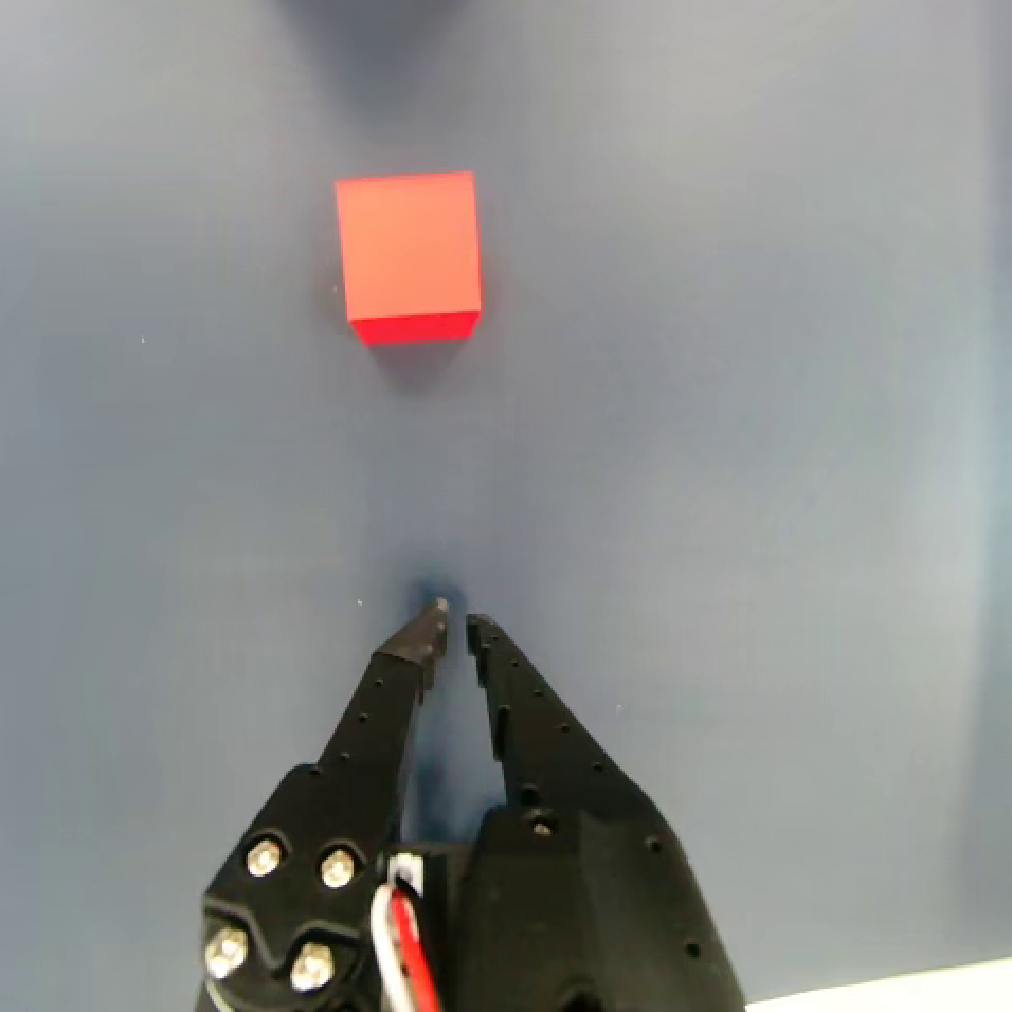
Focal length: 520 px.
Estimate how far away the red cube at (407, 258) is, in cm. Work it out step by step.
True size ≈ 3.1 cm
Edges: (342, 263), (479, 253)
Size in pixels = √((479 − 342)² + (263 − 253)²) = 137 px
Distance = focal length × true size / size in pixels = 520 × 3.1 / 137 = 11.8 cm
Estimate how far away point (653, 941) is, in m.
0.066
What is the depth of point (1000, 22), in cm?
15.3
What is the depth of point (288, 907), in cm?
7.0
